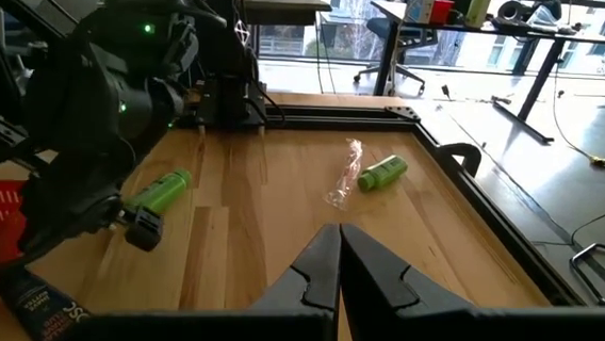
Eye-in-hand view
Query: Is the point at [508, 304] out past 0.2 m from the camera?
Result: yes
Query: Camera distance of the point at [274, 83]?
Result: 3.2 m
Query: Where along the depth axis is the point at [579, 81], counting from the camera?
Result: 4.3 m
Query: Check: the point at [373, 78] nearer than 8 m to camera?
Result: yes
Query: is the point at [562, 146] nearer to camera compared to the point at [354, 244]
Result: no
